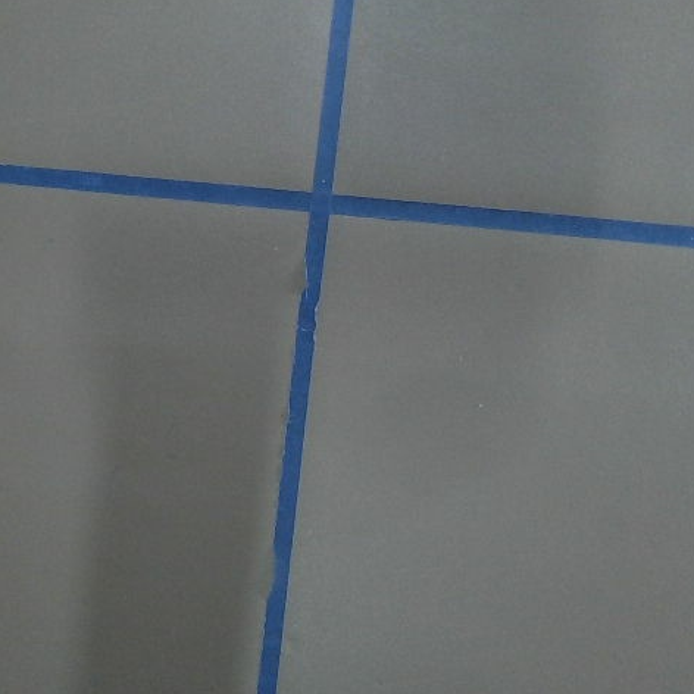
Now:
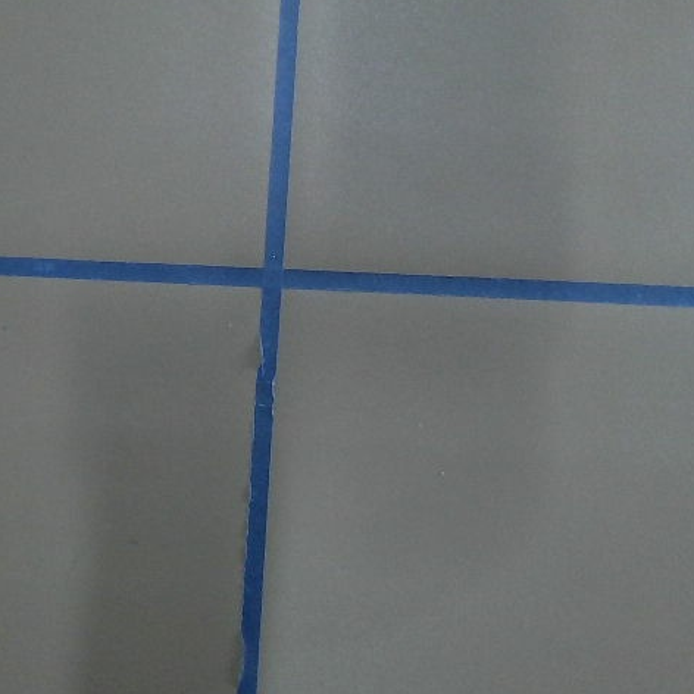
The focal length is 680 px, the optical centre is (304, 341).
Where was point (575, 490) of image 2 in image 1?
[610, 428]
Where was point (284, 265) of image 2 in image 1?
[333, 190]
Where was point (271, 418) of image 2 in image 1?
[312, 342]
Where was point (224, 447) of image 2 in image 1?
[264, 369]
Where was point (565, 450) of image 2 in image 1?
[603, 389]
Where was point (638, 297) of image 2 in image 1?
[690, 240]
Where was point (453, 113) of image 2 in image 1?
[515, 41]
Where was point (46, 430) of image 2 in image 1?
[89, 343]
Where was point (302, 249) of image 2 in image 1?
[352, 175]
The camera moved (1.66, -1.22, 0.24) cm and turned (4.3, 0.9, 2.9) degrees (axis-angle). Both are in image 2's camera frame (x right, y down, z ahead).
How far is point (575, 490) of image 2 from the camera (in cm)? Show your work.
Same point in image 1: (610, 428)
Lens distortion: small
Corrected for the turn = (610, 428) rotated by (-4.3, -0.9, -2.9) degrees = (606, 464)
Disparity in x = 606 - 575 = 31 px
Pixels from centre = 606 - 304 = 302 px
Depth = (focal length * move right - pixels from centre * move ahead) / disparity = (680 * 1.66 - 302 * 0.24) / 31 = (1128.8 - 72.48) / 31 = 1056.32 / 31 = 34.1 cm
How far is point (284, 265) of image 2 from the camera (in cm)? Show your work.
Same point in image 1: (333, 190)
Lens distortion: small
Corrected for the turn = (333, 190) rotated by (-4.3, -0.9, -2.9) degrees = (316, 242)
Disparity in x = 316 - 284 = 32 px
Pixels from centre = 316 - 304 = 12 px
Depth = (focal length * move right - pixels from centre * move ahead) / disparity = (680 * 1.66 - 12 * 0.24) / 32 = (1128.8 - 2.88) / 32 = 1125.92 / 32 = 35.2 cm
